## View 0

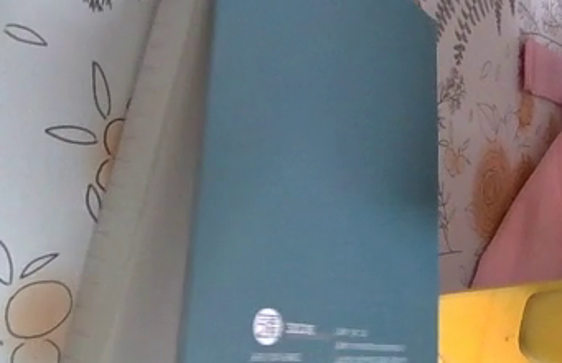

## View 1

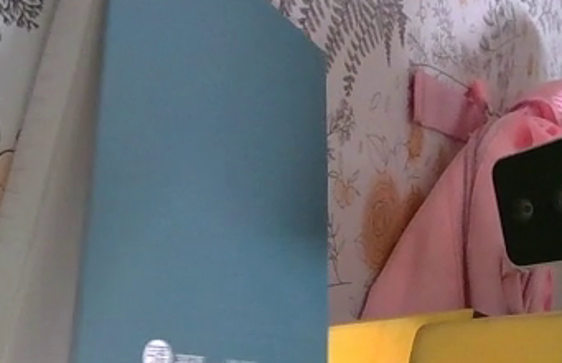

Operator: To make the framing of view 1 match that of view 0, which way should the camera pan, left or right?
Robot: left
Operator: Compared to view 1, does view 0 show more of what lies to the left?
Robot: yes
